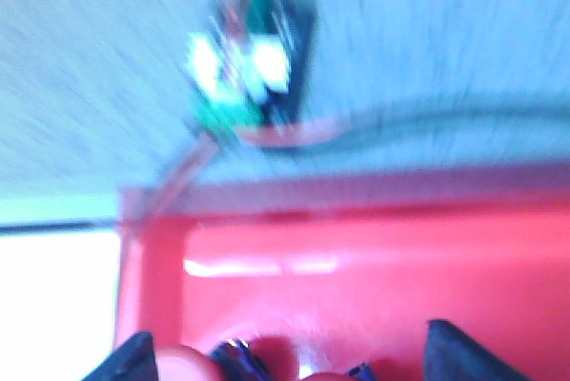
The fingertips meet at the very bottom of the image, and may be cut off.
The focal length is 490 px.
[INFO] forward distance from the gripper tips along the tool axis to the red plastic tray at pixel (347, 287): 123 mm.
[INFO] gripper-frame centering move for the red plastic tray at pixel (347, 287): 27 mm right; 42 mm down.
